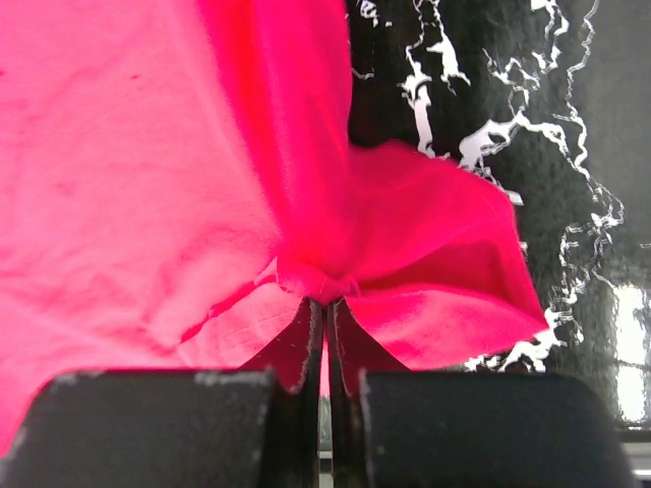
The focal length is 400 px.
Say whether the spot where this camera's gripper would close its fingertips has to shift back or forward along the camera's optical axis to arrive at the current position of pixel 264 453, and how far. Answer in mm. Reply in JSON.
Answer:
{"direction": "back", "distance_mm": 113}

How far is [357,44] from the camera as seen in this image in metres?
0.166

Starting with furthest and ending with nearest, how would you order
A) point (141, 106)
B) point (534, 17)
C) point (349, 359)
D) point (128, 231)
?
point (128, 231)
point (141, 106)
point (534, 17)
point (349, 359)

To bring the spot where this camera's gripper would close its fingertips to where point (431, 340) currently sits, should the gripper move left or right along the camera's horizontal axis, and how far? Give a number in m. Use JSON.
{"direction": "right", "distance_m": 0.052}

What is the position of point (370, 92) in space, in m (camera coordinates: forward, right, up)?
(0.175, 0.018, 0.069)

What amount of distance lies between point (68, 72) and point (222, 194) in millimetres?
94

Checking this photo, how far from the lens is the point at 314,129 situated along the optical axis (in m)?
0.158

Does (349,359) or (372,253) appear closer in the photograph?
(349,359)

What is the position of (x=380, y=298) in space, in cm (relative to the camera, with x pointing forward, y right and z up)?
(16.8, 2.2, -2.1)

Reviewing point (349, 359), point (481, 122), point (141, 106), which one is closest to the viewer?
point (349, 359)

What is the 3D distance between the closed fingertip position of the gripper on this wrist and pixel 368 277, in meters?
0.025

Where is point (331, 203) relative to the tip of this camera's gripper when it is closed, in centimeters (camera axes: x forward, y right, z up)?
(1.4, 0.2, 3.8)

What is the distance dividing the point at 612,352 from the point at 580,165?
11.7 cm

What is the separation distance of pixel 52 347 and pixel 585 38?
39.5 centimetres

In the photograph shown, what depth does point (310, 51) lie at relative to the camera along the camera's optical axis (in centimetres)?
15.3

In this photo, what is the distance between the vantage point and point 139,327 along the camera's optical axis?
0.925ft

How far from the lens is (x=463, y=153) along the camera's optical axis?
181 millimetres

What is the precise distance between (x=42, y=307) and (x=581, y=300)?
0.357 m

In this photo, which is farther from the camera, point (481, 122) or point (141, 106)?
point (141, 106)

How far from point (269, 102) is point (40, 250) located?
0.670ft

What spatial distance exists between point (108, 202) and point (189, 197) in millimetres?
54

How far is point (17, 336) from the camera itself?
317 millimetres

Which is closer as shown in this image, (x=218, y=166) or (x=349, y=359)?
(x=349, y=359)

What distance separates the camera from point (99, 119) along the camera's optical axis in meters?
0.204

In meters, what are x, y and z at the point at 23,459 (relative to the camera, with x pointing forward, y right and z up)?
(0.030, -0.023, -0.016)

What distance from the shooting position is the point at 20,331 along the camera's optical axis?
0.314 meters

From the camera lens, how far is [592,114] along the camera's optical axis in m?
0.163
